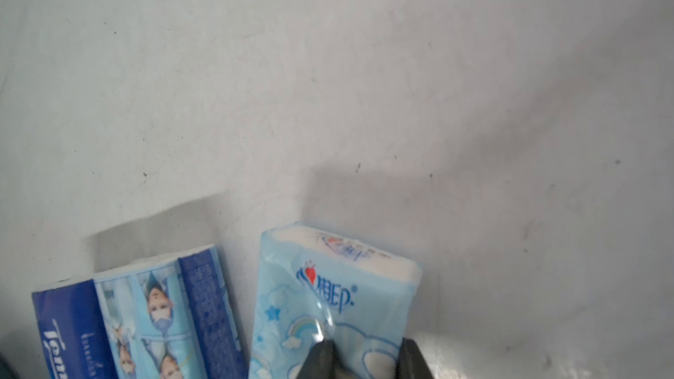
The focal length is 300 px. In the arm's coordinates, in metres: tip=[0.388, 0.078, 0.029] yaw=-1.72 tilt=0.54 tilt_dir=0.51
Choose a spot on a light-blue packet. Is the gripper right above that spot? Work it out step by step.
Light-blue packet: at (337, 289)
Where the gripper would land: (365, 356)
Gap right in the image ~ -0.005 m
Gap up in the image ~ 0.025 m
Image right, in the arm's axes = (cos(yaw), sin(yaw)) = (cos(-1.72), sin(-1.72)) = (-0.149, -0.989)
Image up, in the arm's axes = (-sin(yaw), cos(yaw)) = (0.989, -0.149)
Move = gap right * image right + gap up * image up = -0.005 * (-0.149, -0.989) + 0.025 * (0.989, -0.149) = (0.025, 0.001) m
New position = tip + move = (0.388, 0.078) + (0.025, 0.001) = (0.413, 0.079) m
Distance to move = sqrt(0.025**2 + 0.001**2) = 0.025 m
Lined up (within 0.02 m)? 0.025 >= 0.02, so no
